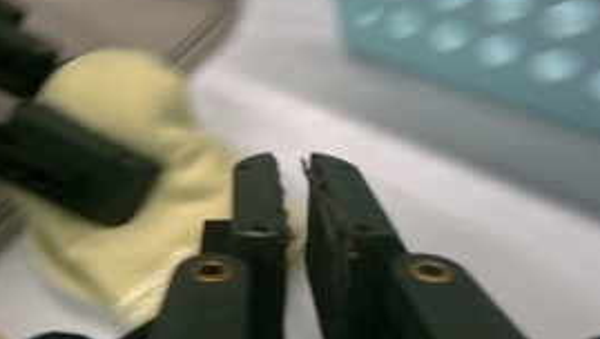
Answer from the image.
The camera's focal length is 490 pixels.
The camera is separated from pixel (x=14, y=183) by 10 centimeters.
